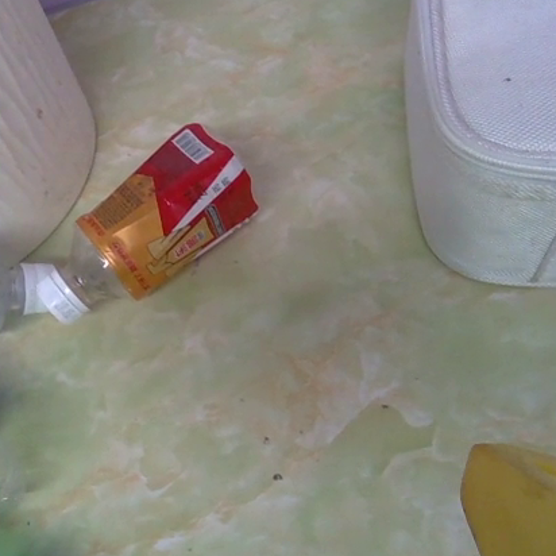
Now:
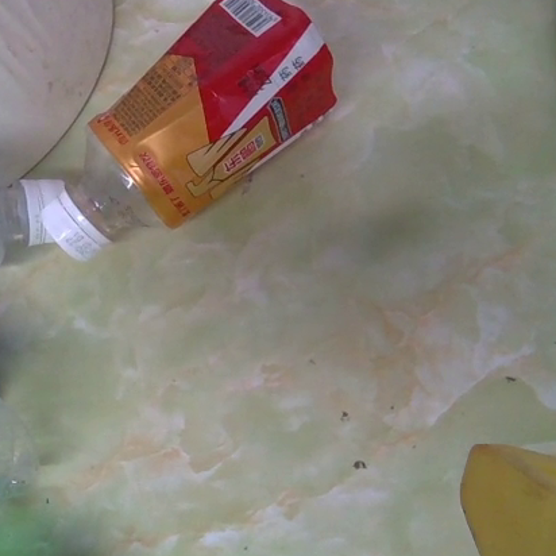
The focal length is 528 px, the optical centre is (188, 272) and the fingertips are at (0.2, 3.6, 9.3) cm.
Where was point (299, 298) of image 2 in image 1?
[232, 352]
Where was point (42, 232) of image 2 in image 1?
[35, 303]
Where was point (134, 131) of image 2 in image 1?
[109, 226]
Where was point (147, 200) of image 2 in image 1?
[118, 277]
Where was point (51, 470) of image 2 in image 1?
[35, 495]
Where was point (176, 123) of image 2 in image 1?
[139, 221]
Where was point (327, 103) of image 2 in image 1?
[250, 209]
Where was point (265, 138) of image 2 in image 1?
[204, 233]
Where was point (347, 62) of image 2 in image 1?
[268, 181]
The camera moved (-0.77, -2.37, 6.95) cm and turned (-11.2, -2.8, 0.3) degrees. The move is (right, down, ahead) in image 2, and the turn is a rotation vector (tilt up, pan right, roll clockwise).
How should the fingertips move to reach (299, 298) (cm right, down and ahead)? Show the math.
In image 1: (232, 352)
Lens distortion: small
Without the rotation = (232, 352) rotated by (11.2, 2.8, -0.3) degrees = (258, 248)
Parallax in y = 248 − 298 = -50 px
Pixels from centre = 248 − 272 = -24 px
Depth = (focal length × move down − pixels from centre × move ahead) / parallax = (528 × (-2.37) − (-24) × 6.95) / (-50) = (-1251.36 − (-166.8)) / (-50) = -1084.56 / (-50) = 21.7 cm
Right of the camera = (x − centre x) × depth / focal length = (299 − 188) × 21.7 / 528 = 4.6 cm
Down from the camera = (y − centre y) × depth / focal length = (298 − 272) × 21.7 / 528 = 1.1 cm
From the fingertips = (right, down, depth) − fingertips = (4.6, 1.1, 21.7) − (0.2, 3.6, 9.3) = (4.4, -2.5, 12.4) cm
Between the fingers? no
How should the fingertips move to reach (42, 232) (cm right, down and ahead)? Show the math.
In image 1: (35, 303)
Lens distortion: small
Without the rotation = (35, 303) rotated by (11.2, 2.8, -0.3) degrees = (62, 200)
Parallax in y = 200 − 232 = -32 px
Pixels from centre = 200 − 272 = -72 px
Depth = (focal length × move down − pixels from centre × move ahead) / parallax = (528 × (-2.37) − (-72) × 6.95) / (-32) = (-1251.36 − (-500.4)) / (-32) = -750.96 / (-32) = 23.5 cm
Right of the camera = (x − centre x) × depth / focal length = (42 − 188) × 23.5 / 528 = -6.5 cm
Down from the camera = (y − centre y) × depth / focal length = (232 − 272) × 23.5 / 528 = -1.8 cm
From the fingertips = (right, down, depth) − fingertips = (-6.5, -1.8, 23.5) − (0.2, 3.6, 9.3) = (-6.7, -5.4, 14.2) cm
Between the fingers? no
